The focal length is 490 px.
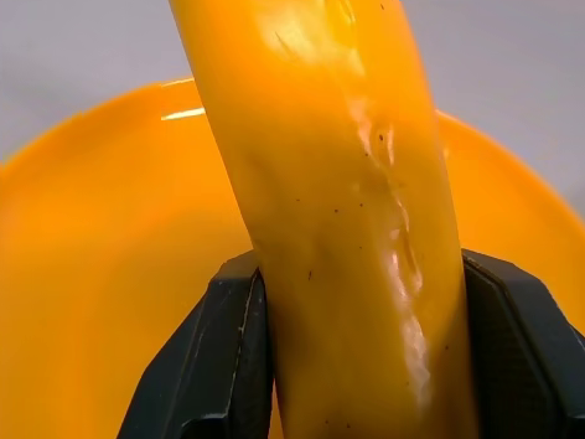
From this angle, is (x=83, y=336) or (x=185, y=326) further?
(x=83, y=336)

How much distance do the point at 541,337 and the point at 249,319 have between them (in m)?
0.04

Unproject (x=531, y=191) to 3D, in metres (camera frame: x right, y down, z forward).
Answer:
(0.100, -0.012, 0.200)

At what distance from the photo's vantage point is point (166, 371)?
0.07m

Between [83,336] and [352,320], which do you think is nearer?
[352,320]

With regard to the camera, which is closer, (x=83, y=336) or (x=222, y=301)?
(x=222, y=301)

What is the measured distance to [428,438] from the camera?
71 mm

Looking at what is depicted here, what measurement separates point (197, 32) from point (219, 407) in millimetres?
56

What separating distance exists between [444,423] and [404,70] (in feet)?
0.18

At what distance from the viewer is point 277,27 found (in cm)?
7.5

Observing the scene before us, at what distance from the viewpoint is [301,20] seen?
2.97 inches

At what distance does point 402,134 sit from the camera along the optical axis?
0.252ft

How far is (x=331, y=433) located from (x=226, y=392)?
0.076 ft

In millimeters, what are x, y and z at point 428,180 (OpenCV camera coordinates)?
(22, -6, 77)

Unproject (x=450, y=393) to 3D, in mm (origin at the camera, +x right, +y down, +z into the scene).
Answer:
(24, 26, 72)

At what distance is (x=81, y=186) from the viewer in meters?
0.18

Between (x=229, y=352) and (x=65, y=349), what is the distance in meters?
0.10

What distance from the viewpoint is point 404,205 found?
0.241ft

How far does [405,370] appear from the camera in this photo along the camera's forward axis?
0.232 feet

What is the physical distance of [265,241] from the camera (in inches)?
3.09
